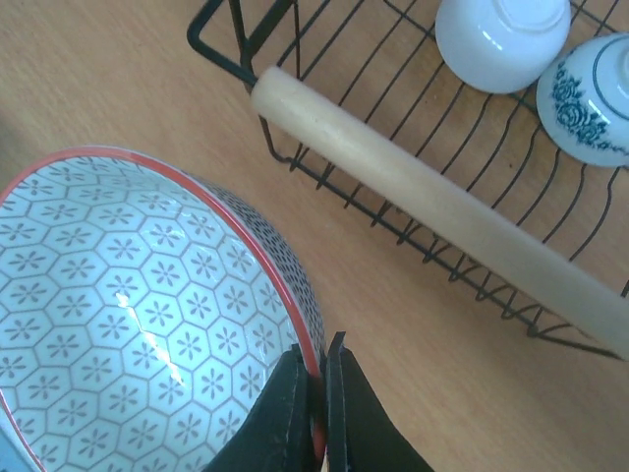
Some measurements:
The range from the camera to the spot at (110,29) is 13.6 inches.
Out of the spot at (442,283) and the spot at (138,293), the one further from the camera is the spot at (442,283).
The range from the camera to the spot at (280,328) is 4.9 inches.
Measured from the camera, the spot at (373,38) sits behind the spot at (229,266) by 9.5 inches.
From the viewpoint of this photo, the spot at (151,40) is 13.7 inches away.
A string stretched from the spot at (373,38) to the spot at (442,283) would measure 9.4 inches.
